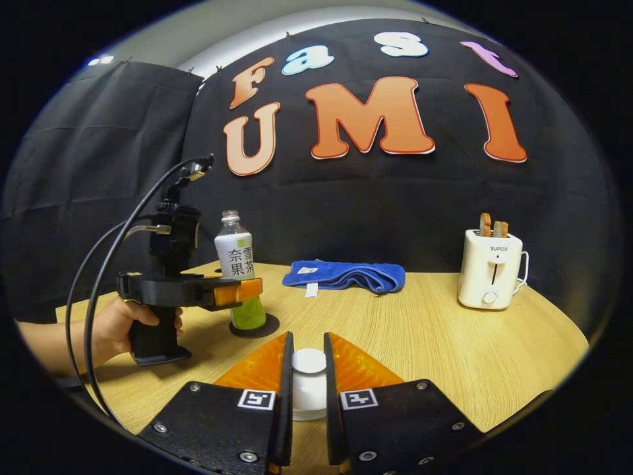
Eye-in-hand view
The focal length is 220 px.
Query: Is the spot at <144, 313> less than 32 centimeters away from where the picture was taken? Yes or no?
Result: Yes.
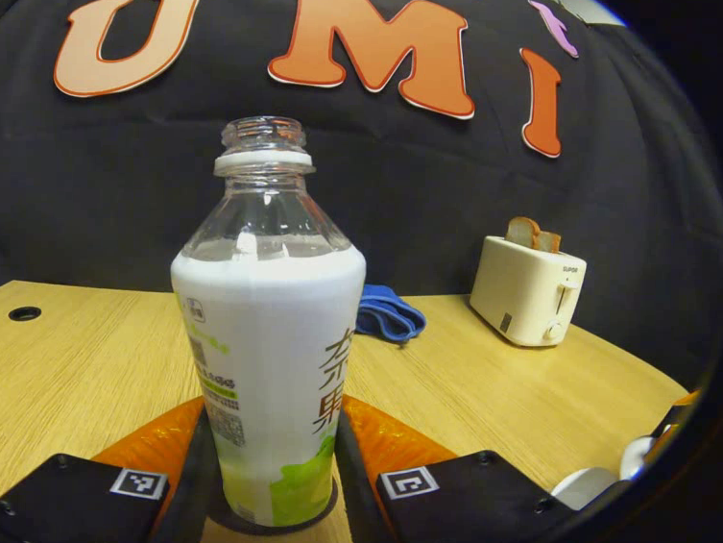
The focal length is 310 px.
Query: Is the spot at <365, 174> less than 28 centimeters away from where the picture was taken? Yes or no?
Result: No.
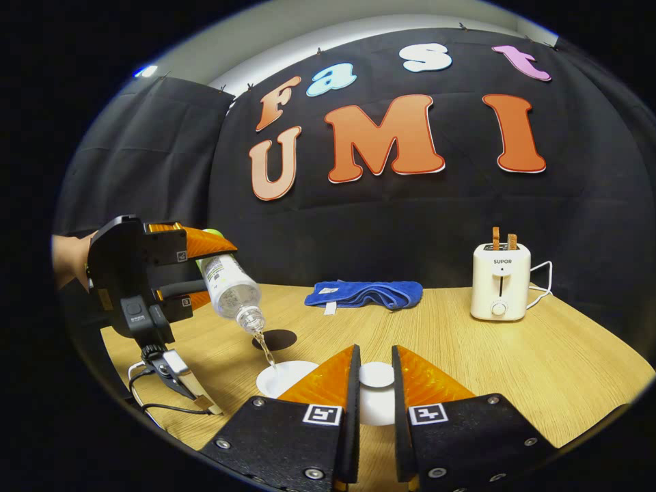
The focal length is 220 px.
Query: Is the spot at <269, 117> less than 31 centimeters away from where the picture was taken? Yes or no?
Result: No.
